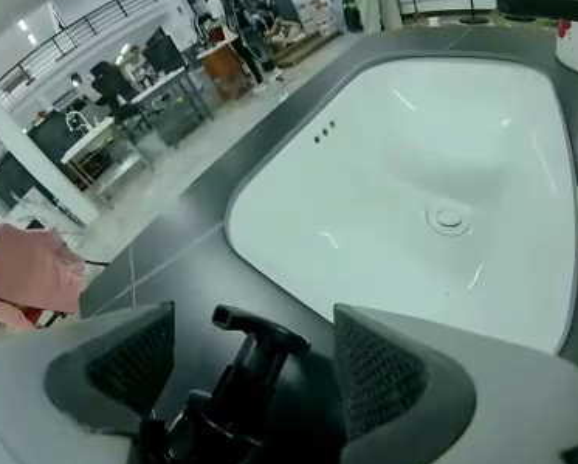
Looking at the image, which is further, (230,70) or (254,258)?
(230,70)

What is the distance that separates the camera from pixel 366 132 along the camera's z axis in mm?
348

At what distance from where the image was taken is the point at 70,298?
0.998 meters

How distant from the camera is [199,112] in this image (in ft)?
8.977

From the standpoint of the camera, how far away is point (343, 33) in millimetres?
3076

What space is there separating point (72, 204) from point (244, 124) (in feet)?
7.456

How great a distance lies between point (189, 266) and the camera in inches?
8.51

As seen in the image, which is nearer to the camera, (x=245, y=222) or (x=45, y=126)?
(x=245, y=222)

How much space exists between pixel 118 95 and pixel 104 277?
345.7 cm

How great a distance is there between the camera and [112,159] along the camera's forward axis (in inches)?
97.69

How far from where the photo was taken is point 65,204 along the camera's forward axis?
6.563 ft

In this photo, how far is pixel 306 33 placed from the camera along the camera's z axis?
3124 millimetres

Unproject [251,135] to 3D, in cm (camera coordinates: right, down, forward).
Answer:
(-5.4, -14.4, 32.7)

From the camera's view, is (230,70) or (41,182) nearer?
(41,182)

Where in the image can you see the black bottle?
[206, 461]

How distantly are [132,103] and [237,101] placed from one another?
1346 millimetres

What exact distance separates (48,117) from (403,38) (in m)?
3.419

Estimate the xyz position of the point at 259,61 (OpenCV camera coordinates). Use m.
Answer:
(-0.326, -2.215, 2.547)
